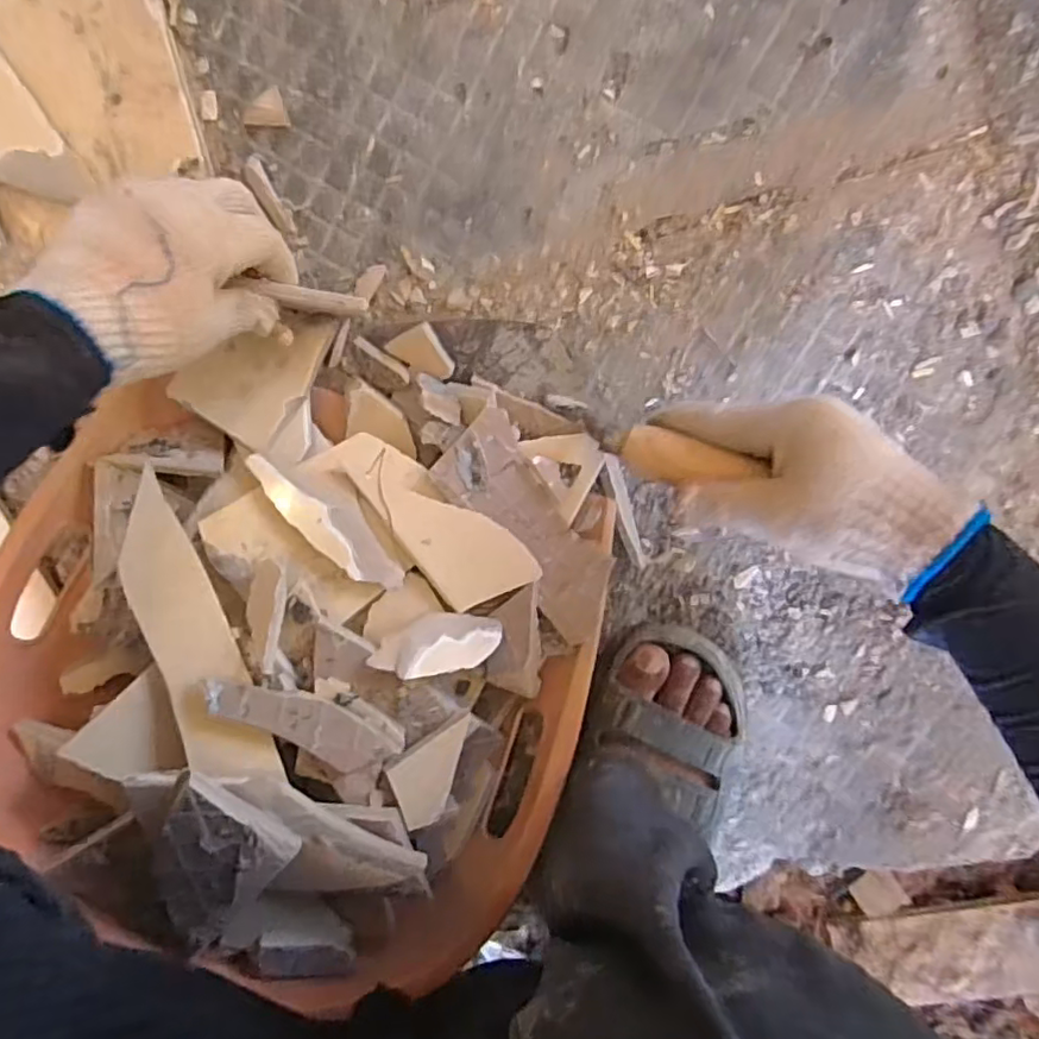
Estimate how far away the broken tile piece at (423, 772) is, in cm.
41.5
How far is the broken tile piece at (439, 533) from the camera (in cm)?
45.3
